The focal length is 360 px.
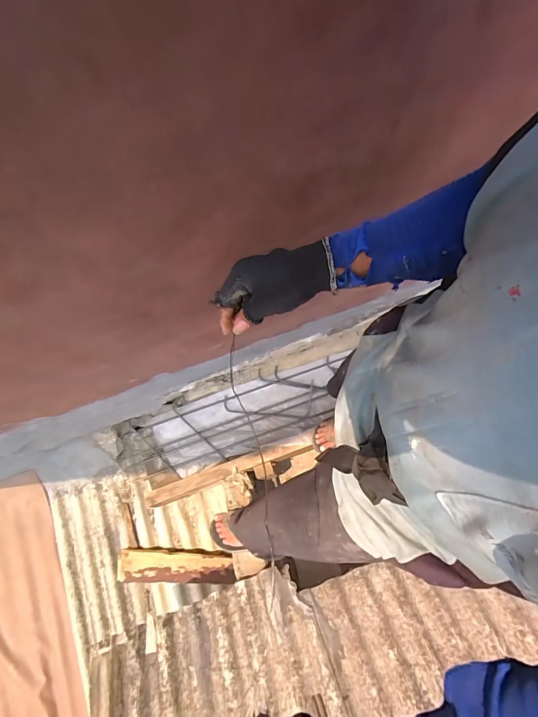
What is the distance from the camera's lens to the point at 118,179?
1.090 feet

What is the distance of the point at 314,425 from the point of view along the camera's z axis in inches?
53.45

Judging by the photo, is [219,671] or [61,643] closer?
[219,671]

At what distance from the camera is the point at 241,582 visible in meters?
1.004

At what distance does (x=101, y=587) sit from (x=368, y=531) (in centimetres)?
130.9

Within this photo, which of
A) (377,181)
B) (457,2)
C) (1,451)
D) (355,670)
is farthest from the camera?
(1,451)

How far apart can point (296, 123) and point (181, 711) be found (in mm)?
1195

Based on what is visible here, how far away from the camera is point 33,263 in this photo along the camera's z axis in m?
0.392

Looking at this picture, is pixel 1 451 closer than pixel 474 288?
No

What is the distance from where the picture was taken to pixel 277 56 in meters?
0.278

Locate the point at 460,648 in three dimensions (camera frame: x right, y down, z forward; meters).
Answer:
(0.446, 0.678, 0.838)

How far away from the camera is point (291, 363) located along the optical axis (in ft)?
4.611

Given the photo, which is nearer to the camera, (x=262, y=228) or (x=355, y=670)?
(x=262, y=228)

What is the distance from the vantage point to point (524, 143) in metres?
0.212

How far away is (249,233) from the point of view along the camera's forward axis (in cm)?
48.3

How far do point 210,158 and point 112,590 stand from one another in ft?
5.083

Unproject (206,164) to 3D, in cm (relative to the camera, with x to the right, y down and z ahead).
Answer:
(-6.2, -19.4, 35.8)

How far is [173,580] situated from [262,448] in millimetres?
588

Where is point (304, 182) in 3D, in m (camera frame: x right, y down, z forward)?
(0.042, -0.212, 0.432)

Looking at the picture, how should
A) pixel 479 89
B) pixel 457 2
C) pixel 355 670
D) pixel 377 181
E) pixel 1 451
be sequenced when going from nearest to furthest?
pixel 457 2
pixel 479 89
pixel 377 181
pixel 355 670
pixel 1 451

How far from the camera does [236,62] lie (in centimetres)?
27.1

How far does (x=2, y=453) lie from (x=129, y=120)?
46.28 inches

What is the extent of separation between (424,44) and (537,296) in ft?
0.946
